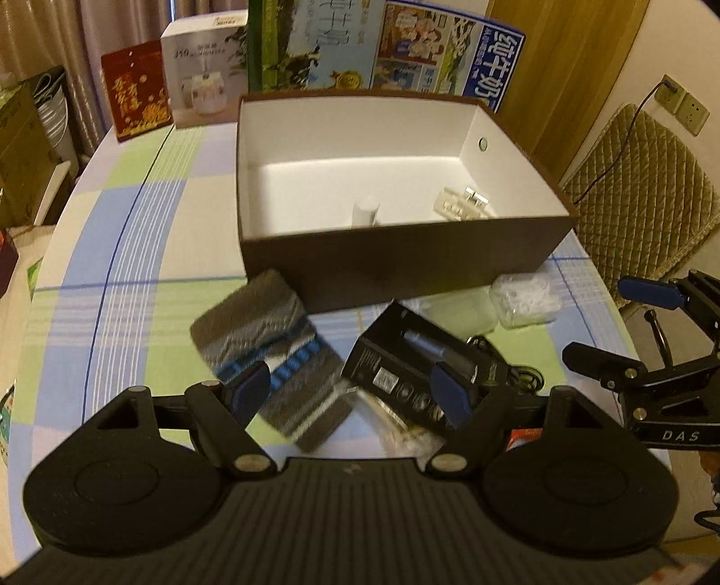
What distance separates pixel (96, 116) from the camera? 1.033 m.
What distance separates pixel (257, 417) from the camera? 0.264 m.
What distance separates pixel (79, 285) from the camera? 0.302 m.
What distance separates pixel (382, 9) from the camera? 0.373 m.
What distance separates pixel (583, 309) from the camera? 0.374 m.
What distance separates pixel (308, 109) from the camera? 0.381 m.
